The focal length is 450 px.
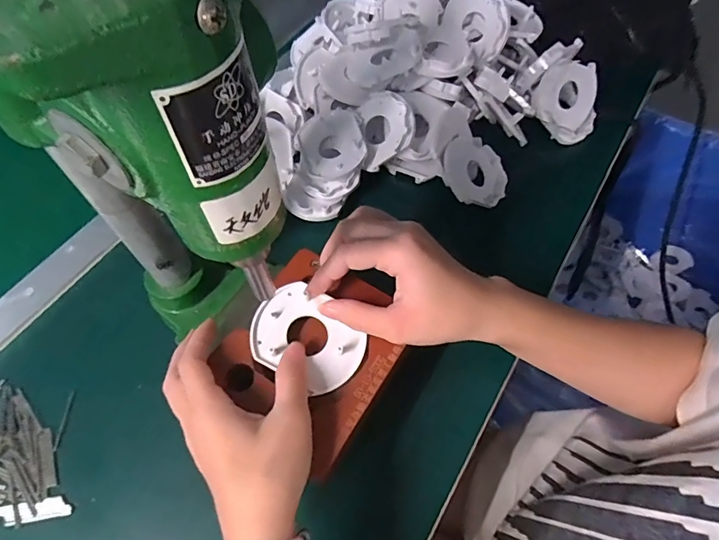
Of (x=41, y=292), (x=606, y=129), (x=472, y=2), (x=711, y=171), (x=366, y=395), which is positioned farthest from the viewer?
(x=711, y=171)

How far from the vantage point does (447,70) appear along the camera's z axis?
1.302 feet

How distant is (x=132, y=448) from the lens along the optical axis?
12.57 inches

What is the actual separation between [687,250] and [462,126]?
687 millimetres

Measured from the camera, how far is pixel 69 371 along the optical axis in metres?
0.35

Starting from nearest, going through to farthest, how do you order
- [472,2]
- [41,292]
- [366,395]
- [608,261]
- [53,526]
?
1. [366,395]
2. [53,526]
3. [41,292]
4. [472,2]
5. [608,261]

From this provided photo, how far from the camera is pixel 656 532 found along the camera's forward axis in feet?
0.78

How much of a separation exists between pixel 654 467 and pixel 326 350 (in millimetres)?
204

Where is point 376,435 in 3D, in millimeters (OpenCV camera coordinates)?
(12, 122, 330)

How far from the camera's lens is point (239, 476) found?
0.723ft

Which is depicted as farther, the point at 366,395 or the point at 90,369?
the point at 90,369

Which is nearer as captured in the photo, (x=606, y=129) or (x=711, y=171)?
(x=606, y=129)

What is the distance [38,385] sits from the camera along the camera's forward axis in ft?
1.12

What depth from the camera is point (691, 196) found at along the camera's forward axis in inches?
30.36

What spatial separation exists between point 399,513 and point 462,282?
166mm

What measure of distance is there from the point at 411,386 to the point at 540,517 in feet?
0.44

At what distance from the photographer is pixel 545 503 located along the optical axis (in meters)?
0.34

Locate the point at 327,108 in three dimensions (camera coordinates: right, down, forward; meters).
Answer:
(-0.031, -0.153, 0.426)

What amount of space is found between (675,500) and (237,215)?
10.15 inches

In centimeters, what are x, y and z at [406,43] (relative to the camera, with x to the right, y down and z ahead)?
(4.2, -20.3, 40.1)

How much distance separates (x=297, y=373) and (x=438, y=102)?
0.29 metres

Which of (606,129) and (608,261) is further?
(608,261)

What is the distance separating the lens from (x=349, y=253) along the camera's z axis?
0.27 m
